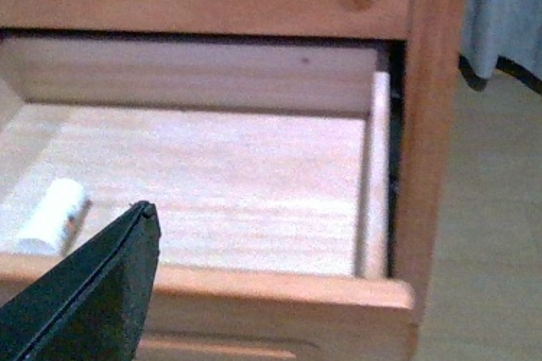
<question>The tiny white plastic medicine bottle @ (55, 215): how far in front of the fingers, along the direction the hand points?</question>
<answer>7.8 in</answer>
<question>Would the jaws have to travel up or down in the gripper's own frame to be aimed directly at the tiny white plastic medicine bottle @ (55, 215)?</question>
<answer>down</answer>
